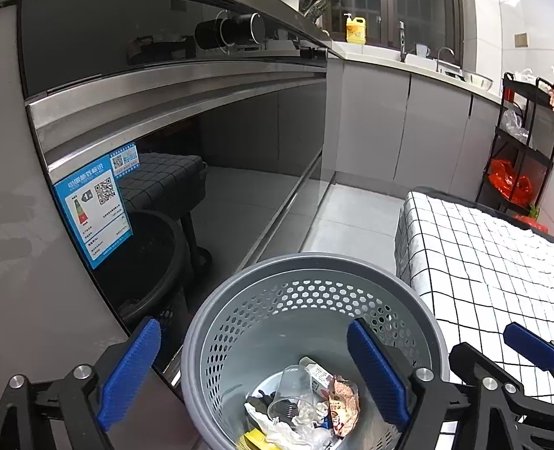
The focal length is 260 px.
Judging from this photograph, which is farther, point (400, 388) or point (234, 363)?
point (234, 363)

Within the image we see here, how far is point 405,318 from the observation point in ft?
0.873

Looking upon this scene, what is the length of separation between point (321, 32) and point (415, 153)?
946 millimetres

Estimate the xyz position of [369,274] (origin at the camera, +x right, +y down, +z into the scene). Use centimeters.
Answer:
(11.4, 5.8, 30.0)

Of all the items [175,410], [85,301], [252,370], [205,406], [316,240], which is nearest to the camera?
[85,301]

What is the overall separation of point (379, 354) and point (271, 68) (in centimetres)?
40.5

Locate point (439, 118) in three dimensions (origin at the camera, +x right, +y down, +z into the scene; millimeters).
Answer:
(857, -573, 1088)

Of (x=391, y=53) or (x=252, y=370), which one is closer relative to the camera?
(x=252, y=370)

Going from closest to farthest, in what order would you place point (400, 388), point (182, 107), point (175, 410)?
1. point (400, 388)
2. point (182, 107)
3. point (175, 410)

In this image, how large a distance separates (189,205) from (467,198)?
1.567m

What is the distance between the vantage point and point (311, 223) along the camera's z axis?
104.6 cm

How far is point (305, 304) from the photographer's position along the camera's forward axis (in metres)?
0.349

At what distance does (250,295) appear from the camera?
0.992ft

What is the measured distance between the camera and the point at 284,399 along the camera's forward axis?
33.9 centimetres

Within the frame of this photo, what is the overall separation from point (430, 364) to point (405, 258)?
242mm

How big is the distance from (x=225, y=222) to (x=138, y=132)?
191 mm

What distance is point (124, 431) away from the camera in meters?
0.178

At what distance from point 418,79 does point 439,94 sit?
133 mm

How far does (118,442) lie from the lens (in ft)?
0.543

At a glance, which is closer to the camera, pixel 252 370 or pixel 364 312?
pixel 364 312

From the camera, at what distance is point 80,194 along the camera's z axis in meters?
0.124

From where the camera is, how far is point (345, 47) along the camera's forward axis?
1.500 metres

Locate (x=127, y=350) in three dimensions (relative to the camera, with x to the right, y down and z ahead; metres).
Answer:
(-0.052, 0.043, 0.072)
